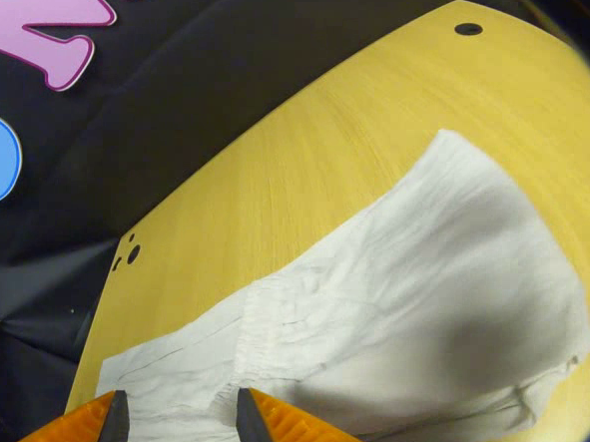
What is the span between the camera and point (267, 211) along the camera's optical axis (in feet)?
1.505

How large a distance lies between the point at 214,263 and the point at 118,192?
0.362 metres

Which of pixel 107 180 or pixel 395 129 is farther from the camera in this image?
pixel 107 180

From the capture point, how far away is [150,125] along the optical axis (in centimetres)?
54.4

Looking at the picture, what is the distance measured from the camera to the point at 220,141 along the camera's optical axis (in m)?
0.632

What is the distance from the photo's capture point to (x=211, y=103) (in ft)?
1.824

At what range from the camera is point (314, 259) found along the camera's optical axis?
32.7cm

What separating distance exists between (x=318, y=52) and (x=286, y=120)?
0.172m

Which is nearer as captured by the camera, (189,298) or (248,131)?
(189,298)

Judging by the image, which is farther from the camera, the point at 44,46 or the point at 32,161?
the point at 32,161

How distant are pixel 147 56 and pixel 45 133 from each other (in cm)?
26.5

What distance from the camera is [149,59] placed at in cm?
44.4

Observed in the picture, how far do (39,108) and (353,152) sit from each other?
0.538 meters

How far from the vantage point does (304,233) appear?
1.262 ft

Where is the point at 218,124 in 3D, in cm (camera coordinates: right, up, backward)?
(-13.7, 21.9, -59.9)

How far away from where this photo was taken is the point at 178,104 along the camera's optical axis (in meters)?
0.532

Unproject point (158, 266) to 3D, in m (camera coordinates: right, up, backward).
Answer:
(-0.257, -0.098, -0.560)

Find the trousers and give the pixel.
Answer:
(406, 319)
